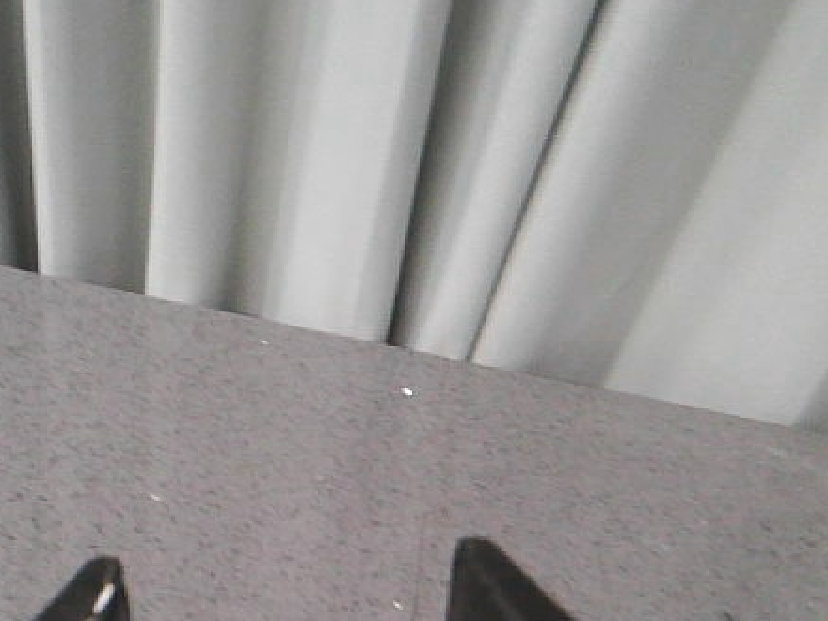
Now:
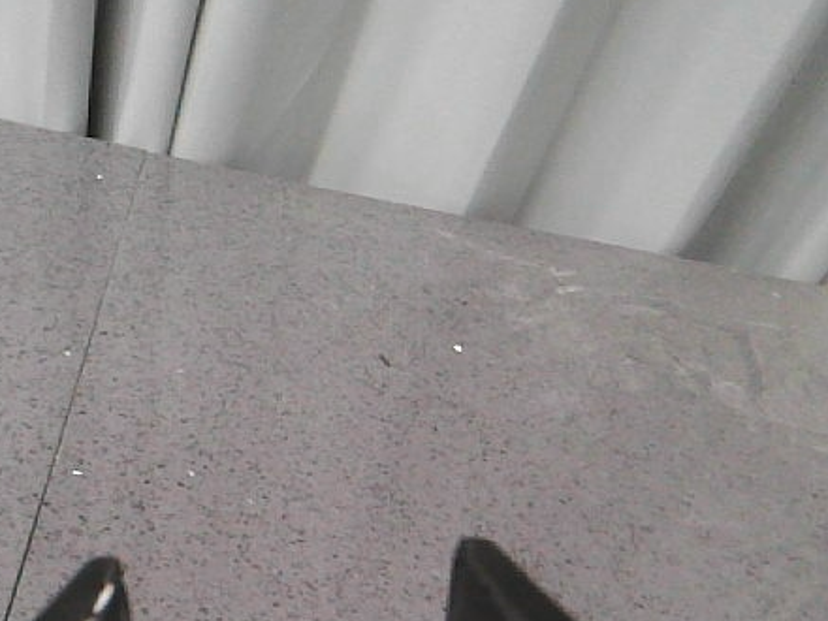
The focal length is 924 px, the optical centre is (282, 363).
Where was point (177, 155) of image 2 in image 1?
[479, 361]
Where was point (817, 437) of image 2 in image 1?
out of view
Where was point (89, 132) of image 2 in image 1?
[389, 337]
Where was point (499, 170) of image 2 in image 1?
out of view
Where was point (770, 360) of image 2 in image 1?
out of view
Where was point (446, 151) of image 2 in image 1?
[774, 360]
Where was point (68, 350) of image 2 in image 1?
[399, 601]
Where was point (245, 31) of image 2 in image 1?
[561, 251]
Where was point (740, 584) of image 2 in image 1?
out of view
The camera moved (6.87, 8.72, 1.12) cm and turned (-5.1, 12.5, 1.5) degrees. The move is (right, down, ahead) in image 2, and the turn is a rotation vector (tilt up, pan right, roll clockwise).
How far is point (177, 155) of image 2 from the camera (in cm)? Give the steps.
Match in image 1: (479, 361)
Lens distortion: small
Corrected for the turn = (479, 361) rotated by (5.1, -12.5, -1.5) degrees = (274, 277)
Parallax in y = 277 - 155 = 122 px
Pixels from centre = 277 - 363 = -86 px
Depth = (focal length * move down - pixels from centre * move ahead) / parallax = (924 * 8.72 - (-86) * 1.12) / 122 = (8057.28 - (-96.32)) / 122 = 8153.6 / 122 = 66.8 cm
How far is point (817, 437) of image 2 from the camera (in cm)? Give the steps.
Match in image 1: out of view, so can't triangulate
Depth ≈ 57.6 cm
